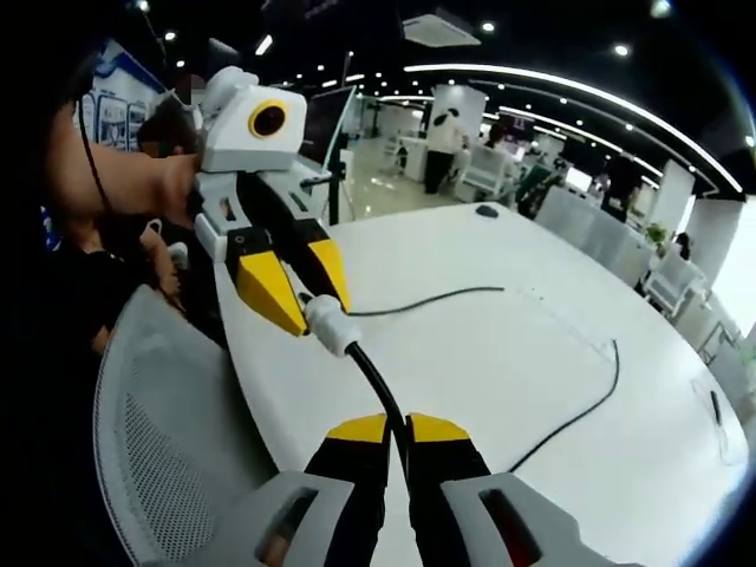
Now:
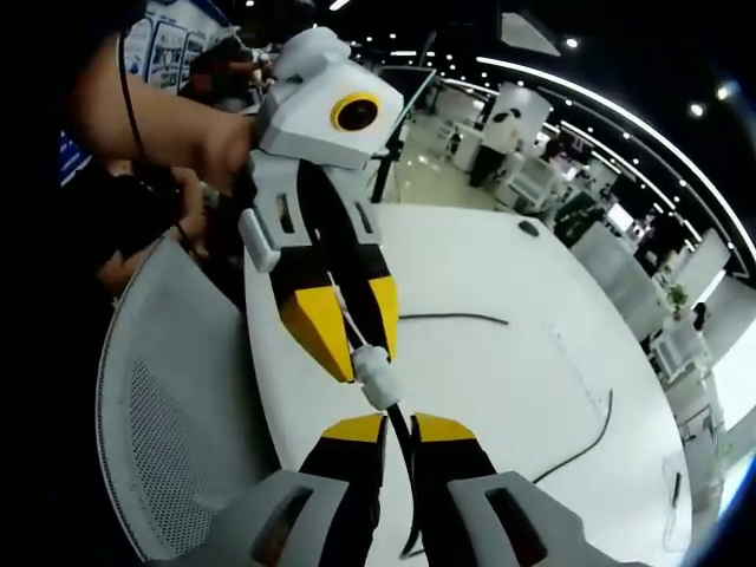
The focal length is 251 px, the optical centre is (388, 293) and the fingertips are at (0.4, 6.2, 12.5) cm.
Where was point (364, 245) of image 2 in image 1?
[301, 220]
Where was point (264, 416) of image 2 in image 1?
[263, 436]
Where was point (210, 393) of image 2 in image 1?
[206, 424]
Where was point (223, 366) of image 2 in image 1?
[216, 403]
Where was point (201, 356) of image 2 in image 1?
[191, 390]
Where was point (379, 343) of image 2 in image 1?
[328, 293]
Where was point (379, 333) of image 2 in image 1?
[328, 288]
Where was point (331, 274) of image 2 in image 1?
[278, 254]
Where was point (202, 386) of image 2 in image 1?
[197, 418]
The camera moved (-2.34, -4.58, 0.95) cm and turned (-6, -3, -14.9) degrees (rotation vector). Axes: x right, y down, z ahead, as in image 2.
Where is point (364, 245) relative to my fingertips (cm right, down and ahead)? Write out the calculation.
Match in image 1: (301, 220)
Lens distortion: too large to triangulate
Depth by eye: about 14.2 cm
Right of the camera = (x - centre x) * depth / focal length = (364 - 388) * 14.2 / 251 = -1.4 cm
Down from the camera = (y - centre y) * depth / focal length = (245 - 293) * 14.2 / 251 = -2.7 cm
From the fingertips = (right, down, depth) - fingertips = (-1.4, -2.7, 14.2) - (0.4, 6.2, 12.5) = (-1.8, -8.9, 1.7) cm
Would closing now pinch that exact spot? no
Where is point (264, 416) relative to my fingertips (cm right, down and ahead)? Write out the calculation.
Match in image 1: (263, 436)
Lens distortion: large, but it has little effect on this depth
Without the rotation = (263, 436) rotated by (6, 3, 14.9) degrees = (257, 368)
Shift in y = 368 - 416 = -48 px
Pixels from centre = 368 - 293 = 75 px
Depth = (focal length * move down - pixels from centre * move ahead) / shift = (251 * (-4.58) - 75 * 0.95) / (-48) = (-1149.58 - 71.25) / (-48) = -1220.83 / (-48) = 25.4 cm
Right of the camera: about -15.4 cm
Down from the camera: about 15.1 cm
From the fingertips = (right, down, depth) - fingertips = (-15.4, 15.1, 25.4) - (0.4, 6.2, 12.5) = (-15.8, 8.9, 12.9) cm
Would closing now pinch that exact spot? no
